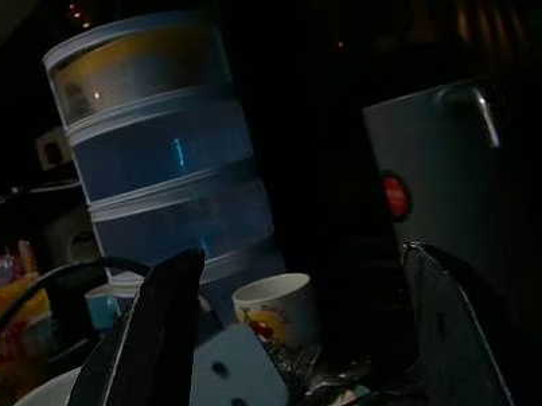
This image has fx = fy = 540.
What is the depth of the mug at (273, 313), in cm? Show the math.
Actual span ≈ 7.7 cm
Edge pixels: (240, 320), (314, 305)
Span in pixels = √((314 − 240)² + (320 − 305)²) = 76 px
Depth = focal length × actual span / span in pixels = 540 × 7.7 / 76 = 54.7 cm
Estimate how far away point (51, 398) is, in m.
0.53
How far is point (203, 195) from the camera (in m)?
0.64
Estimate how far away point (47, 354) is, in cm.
74.4
